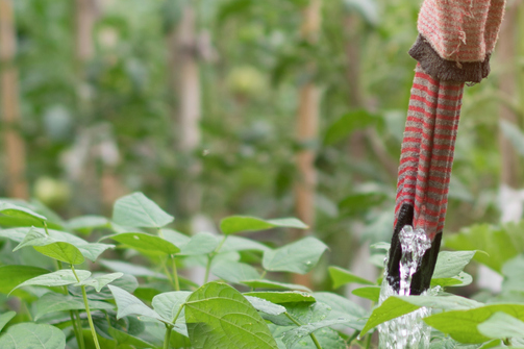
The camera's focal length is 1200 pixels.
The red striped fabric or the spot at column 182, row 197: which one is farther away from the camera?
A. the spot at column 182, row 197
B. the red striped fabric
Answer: A
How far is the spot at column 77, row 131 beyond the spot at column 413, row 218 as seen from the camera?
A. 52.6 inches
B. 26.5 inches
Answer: A
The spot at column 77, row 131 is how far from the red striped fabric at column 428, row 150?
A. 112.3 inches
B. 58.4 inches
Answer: B
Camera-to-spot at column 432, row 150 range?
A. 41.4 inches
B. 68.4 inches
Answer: A
